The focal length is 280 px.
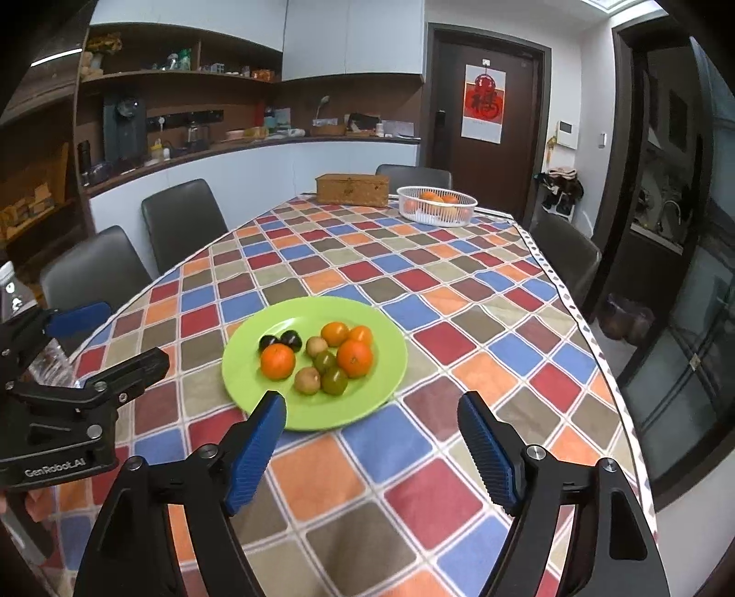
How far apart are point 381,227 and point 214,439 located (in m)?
0.650

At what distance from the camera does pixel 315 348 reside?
0.317 metres

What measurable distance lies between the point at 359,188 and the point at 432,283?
1.840ft

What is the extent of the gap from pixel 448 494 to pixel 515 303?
366 millimetres

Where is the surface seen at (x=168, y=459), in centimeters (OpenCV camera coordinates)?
(-20.4, 14.3, 20.4)

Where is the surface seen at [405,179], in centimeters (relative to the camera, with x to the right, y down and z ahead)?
(15.4, -62.5, 118.3)

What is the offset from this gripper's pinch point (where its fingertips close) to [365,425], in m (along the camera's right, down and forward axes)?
(-0.007, 0.070, 0.136)

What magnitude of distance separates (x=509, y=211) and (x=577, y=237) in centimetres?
183.7

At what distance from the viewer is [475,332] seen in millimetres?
390

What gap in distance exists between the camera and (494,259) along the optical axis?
2.011ft

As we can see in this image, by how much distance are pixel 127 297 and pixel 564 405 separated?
107.2 cm

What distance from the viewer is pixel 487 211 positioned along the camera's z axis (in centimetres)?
100.7

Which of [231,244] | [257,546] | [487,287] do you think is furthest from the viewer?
[231,244]

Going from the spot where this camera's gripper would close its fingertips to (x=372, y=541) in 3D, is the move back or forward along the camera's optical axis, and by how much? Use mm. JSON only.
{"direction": "forward", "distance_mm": 43}

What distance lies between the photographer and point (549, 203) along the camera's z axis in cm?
164.4

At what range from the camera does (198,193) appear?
0.965 meters

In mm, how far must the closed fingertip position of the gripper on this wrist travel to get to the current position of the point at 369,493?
138

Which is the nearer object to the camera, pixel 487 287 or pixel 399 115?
pixel 487 287

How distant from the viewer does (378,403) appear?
26.3 cm

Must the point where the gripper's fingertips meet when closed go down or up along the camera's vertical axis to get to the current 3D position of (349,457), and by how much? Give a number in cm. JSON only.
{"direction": "down", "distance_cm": 9.1}

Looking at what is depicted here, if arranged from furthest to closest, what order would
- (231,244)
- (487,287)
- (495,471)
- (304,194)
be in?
1. (304,194)
2. (231,244)
3. (487,287)
4. (495,471)

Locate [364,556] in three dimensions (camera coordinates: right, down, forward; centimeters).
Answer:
(-0.5, 18.4, 16.0)

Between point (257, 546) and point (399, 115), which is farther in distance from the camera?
point (399, 115)

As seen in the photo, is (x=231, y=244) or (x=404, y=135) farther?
(x=404, y=135)

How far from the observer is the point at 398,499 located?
20.4 centimetres

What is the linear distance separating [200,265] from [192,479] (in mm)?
608

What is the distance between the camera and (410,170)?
1191 millimetres
